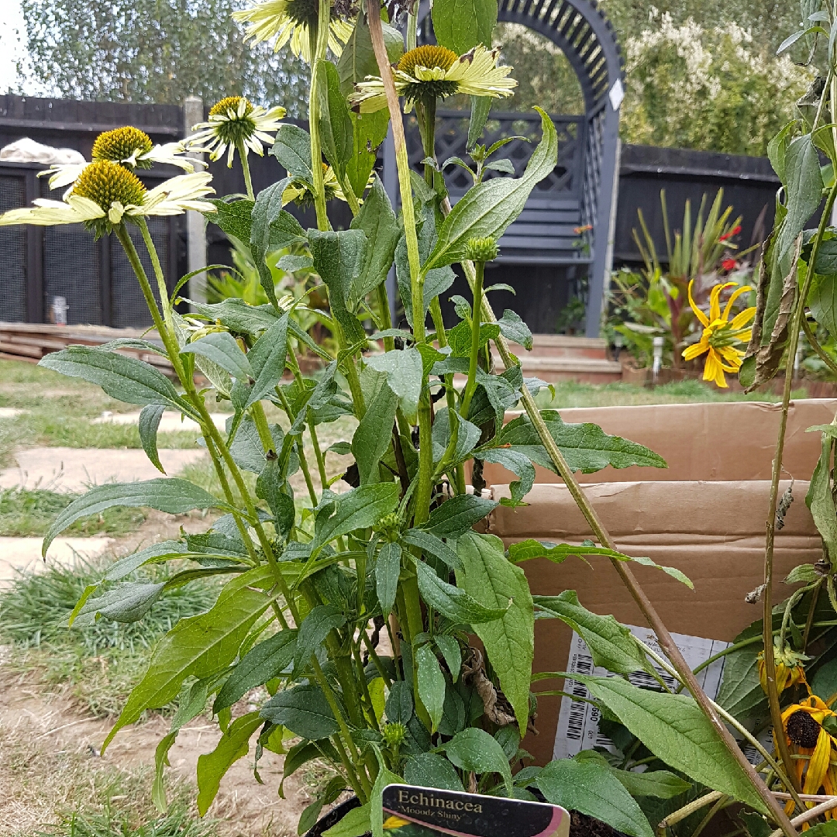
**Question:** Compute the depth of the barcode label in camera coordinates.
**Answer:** 86 centimetres

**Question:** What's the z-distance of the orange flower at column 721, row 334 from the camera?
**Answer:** 94 centimetres

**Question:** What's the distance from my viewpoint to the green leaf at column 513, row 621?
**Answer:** 64 centimetres

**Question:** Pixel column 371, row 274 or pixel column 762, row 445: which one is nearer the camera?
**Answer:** Pixel column 371, row 274

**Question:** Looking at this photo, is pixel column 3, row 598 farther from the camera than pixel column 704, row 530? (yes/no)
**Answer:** Yes

